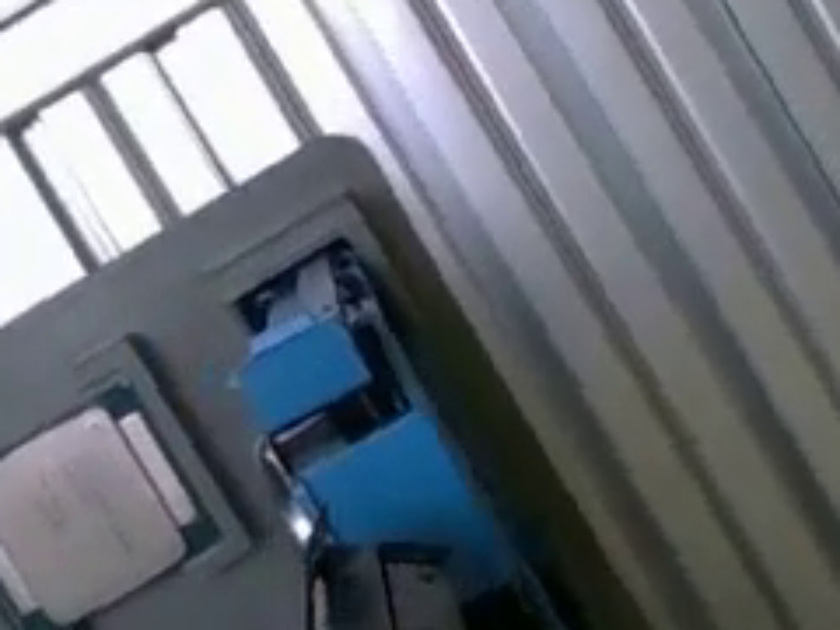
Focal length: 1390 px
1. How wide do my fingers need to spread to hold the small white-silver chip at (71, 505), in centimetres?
3.9 centimetres
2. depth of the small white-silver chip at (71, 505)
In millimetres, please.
328 millimetres
